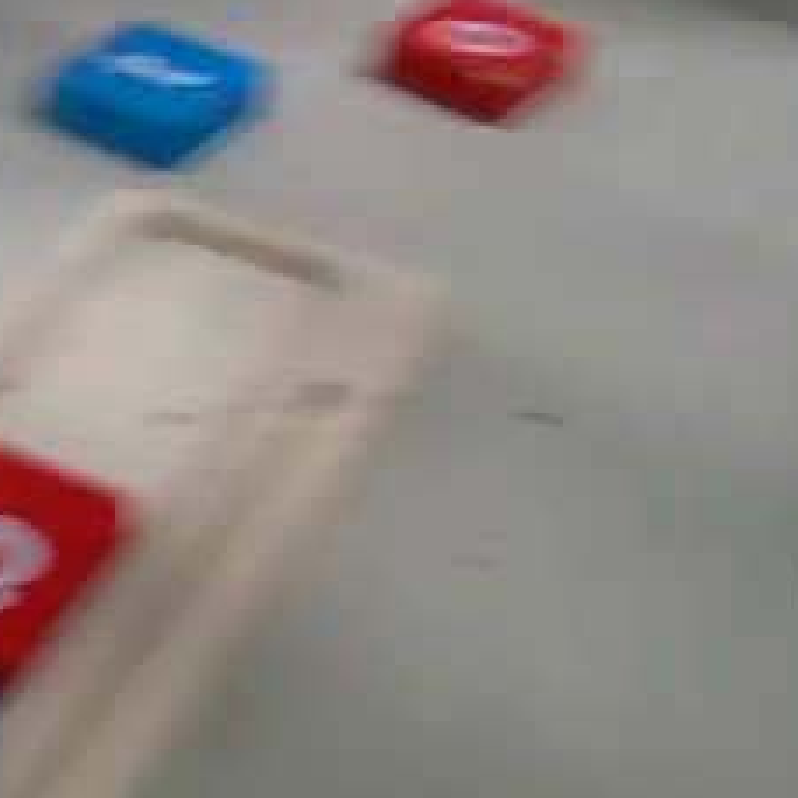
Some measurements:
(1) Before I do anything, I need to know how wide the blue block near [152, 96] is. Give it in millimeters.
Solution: approx. 32 mm
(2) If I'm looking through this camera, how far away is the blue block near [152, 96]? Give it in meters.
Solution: approx. 0.24 m
